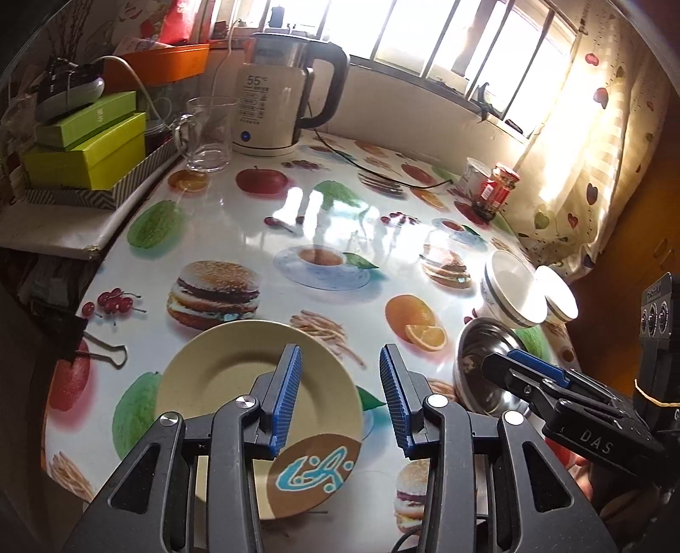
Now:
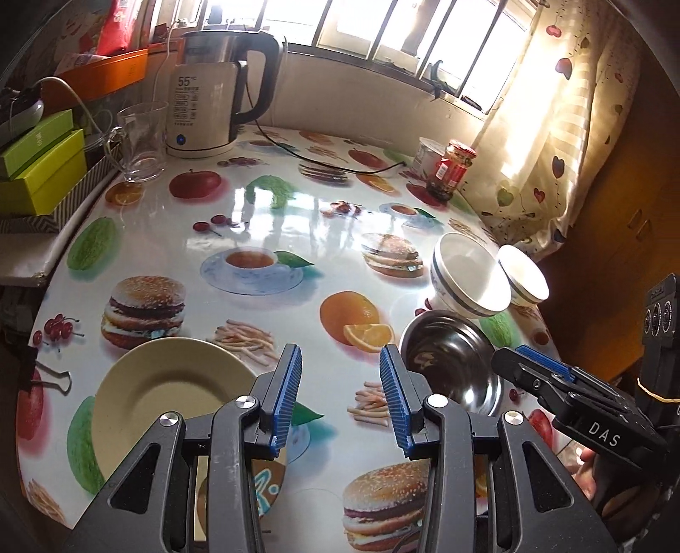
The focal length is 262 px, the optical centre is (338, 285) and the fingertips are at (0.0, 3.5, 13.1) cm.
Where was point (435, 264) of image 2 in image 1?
[487, 276]
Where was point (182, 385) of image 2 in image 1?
[262, 365]
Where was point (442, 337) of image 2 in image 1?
[489, 343]
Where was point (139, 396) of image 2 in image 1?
[213, 374]
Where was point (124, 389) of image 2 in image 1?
[197, 366]
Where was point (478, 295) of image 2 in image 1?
[518, 308]
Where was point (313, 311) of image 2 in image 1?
[379, 309]
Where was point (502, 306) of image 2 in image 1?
[540, 319]
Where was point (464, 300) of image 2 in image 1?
[510, 310]
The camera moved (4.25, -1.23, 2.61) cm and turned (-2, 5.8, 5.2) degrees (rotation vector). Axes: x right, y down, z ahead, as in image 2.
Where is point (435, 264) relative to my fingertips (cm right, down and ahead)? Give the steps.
Same point in image 1: (487, 276)
Lens distortion: too large to triangulate
Estimated depth ~ 26.2 cm
Right of the camera ~ 10.3 cm
Down from the camera ~ -2.2 cm
Offset = (right, down, depth) - fingertips = (10.3, -2.2, 26.2) - (0.0, 3.5, 13.1) = (10.3, -5.7, 13.1) cm
Between the fingers? no
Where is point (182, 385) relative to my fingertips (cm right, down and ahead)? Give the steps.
Same point in image 1: (262, 365)
Lens distortion: too large to triangulate
Estimated depth ~ 15.6 cm
Right of the camera ~ -11.3 cm
Down from the camera ~ 7.2 cm
Offset = (right, down, depth) - fingertips = (-11.3, 7.2, 15.6) - (0.0, 3.5, 13.1) = (-11.3, 3.7, 2.5) cm
Between the fingers? no
